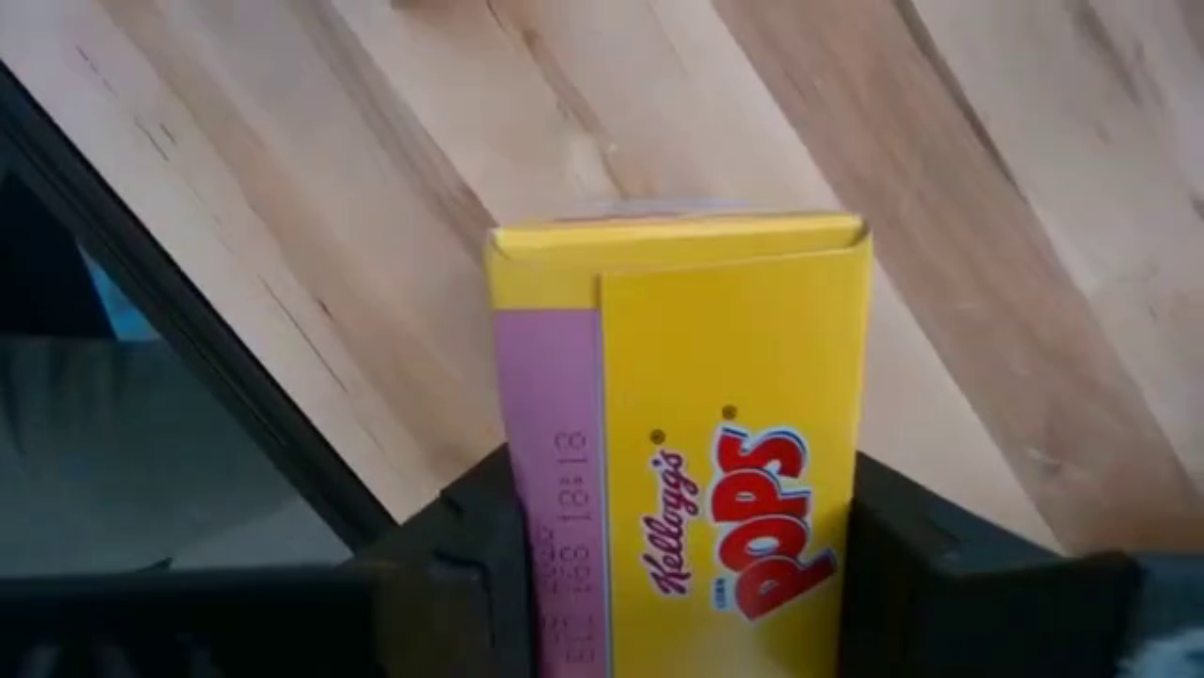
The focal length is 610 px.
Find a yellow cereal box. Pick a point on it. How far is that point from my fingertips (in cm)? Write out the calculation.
Where the fingertips would meet: pixel (671, 442), depth ≈ 10.9 cm
Yellow cereal box: pixel (680, 326), depth ≈ 6.6 cm
Forward = object depth − fingertip depth = 6.6 − 10.9 = -4.3 cm
Right of the fingertips ≈ -0.3 cm
Down from the fingertips ≈ -2.0 cm
Total distance = √(forward² + right² + down²) = √((-4.3)² + (-0.3)² + (-2.0)²) = 4.8 cm
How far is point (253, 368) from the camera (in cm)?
20.8
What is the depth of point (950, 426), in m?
0.20
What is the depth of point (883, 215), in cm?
18.3
